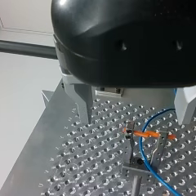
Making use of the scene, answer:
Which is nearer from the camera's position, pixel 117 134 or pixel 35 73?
pixel 117 134

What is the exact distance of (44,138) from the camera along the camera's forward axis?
0.390 m

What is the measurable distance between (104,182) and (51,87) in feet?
4.344

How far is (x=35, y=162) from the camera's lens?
1.177 ft

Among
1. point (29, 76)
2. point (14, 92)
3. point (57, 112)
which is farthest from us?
point (29, 76)

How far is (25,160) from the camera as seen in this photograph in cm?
36.3

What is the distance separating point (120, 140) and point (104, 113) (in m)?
0.063

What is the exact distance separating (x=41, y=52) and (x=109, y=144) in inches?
13.63

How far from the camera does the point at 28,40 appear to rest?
1900mm

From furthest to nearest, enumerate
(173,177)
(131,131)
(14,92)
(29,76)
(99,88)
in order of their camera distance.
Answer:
1. (29,76)
2. (14,92)
3. (99,88)
4. (173,177)
5. (131,131)

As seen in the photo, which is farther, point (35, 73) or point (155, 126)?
point (35, 73)

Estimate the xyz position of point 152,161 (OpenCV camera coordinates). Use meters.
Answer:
(0.045, 0.052, 0.200)

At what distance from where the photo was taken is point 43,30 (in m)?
1.921

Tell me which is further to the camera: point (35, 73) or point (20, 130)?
point (35, 73)

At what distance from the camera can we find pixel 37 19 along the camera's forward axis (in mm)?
1871

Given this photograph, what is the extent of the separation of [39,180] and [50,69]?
145.9cm

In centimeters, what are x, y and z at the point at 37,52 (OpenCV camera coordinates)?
(-14.6, -11.1, 62.7)

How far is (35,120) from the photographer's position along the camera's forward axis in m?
1.420

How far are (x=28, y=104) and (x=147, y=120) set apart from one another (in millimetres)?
1212

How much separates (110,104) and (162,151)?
25.2cm

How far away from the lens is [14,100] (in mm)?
1540

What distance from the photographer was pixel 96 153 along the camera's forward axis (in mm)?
365

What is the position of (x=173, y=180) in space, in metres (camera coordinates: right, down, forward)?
(0.102, 0.111, 0.327)
